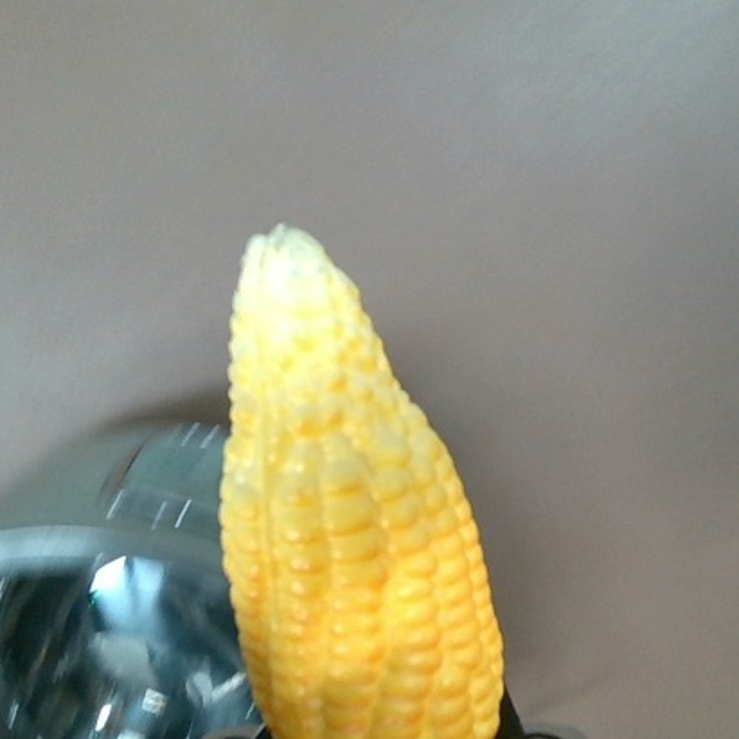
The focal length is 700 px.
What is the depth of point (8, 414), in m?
0.368
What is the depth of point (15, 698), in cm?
32.9
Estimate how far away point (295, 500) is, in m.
0.100
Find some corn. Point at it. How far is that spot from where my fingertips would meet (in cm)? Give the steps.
Where the fingertips would meet: pixel (406, 687), depth ≈ 16.4 cm
Corn: pixel (353, 561), depth ≈ 10.1 cm
Ahead = object depth − fingertip depth = 10.1 − 16.4 = -6.3 cm
Right of the fingertips ≈ -0.4 cm
Down from the fingertips ≈ -4.1 cm
Straight-line distance = √(ahead² + right² + down²) = √((-6.3)² + (-0.4)² + (-4.1)²) = 7.5 cm
